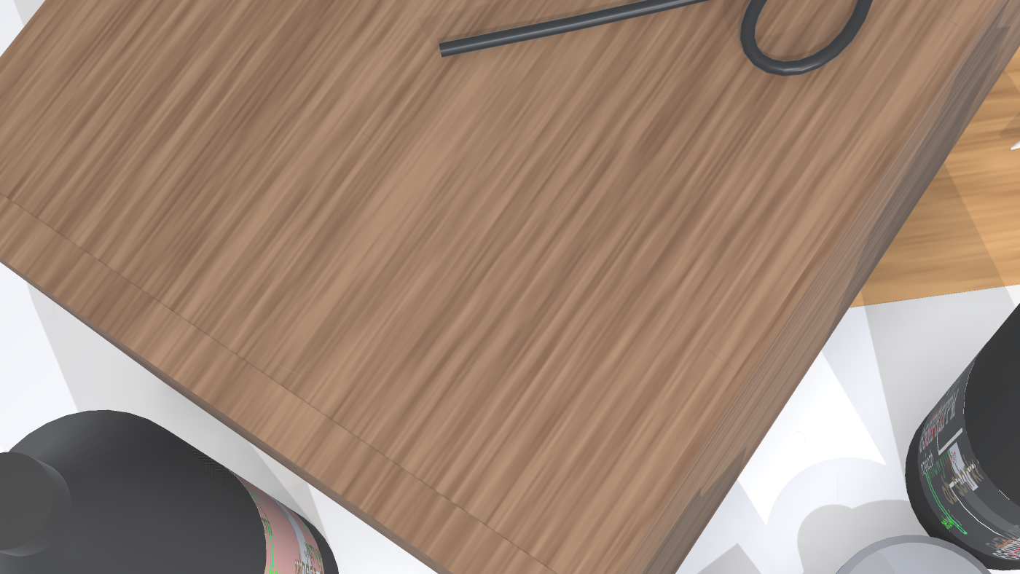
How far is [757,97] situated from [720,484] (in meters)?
0.22

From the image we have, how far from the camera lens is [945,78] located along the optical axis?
20.09 inches

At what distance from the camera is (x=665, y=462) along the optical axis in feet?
1.59

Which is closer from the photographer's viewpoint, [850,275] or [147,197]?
[147,197]

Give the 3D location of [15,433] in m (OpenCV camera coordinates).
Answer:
(-0.252, 0.075, 0.820)

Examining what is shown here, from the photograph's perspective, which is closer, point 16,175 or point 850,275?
point 16,175

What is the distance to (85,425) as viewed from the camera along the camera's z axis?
559mm

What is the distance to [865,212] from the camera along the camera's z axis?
20.89 inches

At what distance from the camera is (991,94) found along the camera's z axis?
0.82 meters

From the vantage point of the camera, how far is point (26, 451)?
542mm

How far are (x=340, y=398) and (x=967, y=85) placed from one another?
289mm

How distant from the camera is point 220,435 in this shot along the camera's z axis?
2.658ft

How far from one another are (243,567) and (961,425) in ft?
0.93

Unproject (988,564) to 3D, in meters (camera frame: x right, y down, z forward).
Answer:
(0.222, 0.128, 0.746)

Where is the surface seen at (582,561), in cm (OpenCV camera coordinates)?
(2.2, 8.2, 47.9)

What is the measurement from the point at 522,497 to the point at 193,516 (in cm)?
13.2

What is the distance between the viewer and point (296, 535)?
0.70m

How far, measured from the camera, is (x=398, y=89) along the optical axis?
52.6cm

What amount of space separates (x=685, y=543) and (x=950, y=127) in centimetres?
21.3

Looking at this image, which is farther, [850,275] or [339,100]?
[850,275]

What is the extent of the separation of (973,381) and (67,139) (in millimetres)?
343
